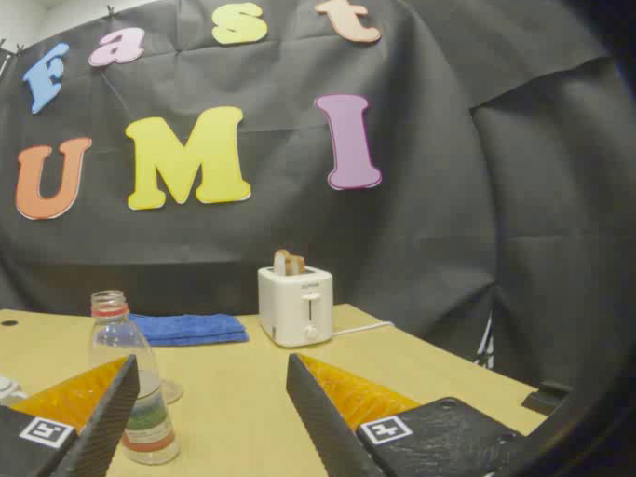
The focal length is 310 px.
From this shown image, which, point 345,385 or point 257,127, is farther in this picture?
point 257,127

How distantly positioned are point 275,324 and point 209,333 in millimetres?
153

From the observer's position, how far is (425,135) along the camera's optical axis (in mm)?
859

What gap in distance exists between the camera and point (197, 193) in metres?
0.773

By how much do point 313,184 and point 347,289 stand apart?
1.157 feet

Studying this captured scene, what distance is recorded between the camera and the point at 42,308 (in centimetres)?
64.6

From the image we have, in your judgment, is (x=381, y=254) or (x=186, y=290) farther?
(x=381, y=254)

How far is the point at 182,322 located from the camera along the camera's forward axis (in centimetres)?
66.4

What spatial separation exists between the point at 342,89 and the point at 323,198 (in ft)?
1.375

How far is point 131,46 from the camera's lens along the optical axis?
0.752 m

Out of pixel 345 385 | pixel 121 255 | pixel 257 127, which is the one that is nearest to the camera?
pixel 345 385

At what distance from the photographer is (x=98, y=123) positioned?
0.716 m

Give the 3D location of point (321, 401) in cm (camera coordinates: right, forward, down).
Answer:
(0.7, 10.2, 7.1)

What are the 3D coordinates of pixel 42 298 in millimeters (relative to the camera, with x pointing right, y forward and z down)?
(-878, 646, 251)

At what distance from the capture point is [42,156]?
2.154ft

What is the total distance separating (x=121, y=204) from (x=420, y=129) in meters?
0.967

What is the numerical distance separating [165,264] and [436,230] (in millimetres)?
802

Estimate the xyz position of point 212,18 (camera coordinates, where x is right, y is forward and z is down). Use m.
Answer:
(-0.312, 0.820, -0.996)

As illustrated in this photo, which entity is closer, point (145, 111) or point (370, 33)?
point (145, 111)

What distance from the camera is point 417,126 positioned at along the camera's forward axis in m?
0.860

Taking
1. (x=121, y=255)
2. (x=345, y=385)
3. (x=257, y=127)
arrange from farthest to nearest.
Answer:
(x=257, y=127), (x=121, y=255), (x=345, y=385)

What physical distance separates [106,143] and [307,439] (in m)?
1.010

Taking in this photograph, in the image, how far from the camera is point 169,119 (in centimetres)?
76.8
